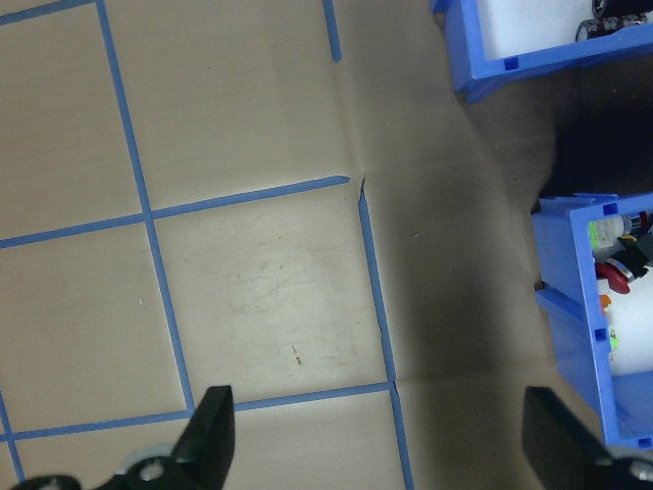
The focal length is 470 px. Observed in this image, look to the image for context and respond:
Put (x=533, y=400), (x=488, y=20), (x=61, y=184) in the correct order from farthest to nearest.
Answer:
(x=61, y=184) → (x=488, y=20) → (x=533, y=400)

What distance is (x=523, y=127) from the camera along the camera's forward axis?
48.4cm

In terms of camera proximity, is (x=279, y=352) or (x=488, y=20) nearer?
(x=488, y=20)

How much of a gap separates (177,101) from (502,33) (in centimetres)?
34.4

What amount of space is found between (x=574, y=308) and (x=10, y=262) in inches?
23.99

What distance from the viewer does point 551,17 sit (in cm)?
45.7

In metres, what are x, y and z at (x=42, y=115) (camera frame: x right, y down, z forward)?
(-0.325, -0.146, 0.531)

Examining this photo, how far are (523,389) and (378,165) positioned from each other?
292 mm

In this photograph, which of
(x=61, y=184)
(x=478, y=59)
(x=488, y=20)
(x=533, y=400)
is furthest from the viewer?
(x=61, y=184)

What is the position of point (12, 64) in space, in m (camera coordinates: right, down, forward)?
(-0.356, -0.202, 0.526)

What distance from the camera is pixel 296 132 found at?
50.7 cm

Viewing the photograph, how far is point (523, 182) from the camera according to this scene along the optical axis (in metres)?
0.49

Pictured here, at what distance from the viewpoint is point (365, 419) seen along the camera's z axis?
0.54m

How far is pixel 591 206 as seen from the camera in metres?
0.36

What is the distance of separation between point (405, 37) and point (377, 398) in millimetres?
391

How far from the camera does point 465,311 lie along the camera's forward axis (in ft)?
1.69

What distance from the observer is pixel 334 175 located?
0.51 meters

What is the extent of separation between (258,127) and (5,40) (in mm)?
302

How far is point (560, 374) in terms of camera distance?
1.631 ft

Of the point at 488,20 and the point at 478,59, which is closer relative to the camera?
the point at 478,59

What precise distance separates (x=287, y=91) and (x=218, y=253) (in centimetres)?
19.3

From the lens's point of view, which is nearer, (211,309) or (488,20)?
(488,20)

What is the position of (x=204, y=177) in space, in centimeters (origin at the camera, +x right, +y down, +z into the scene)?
(-14.0, -7.6, 52.2)
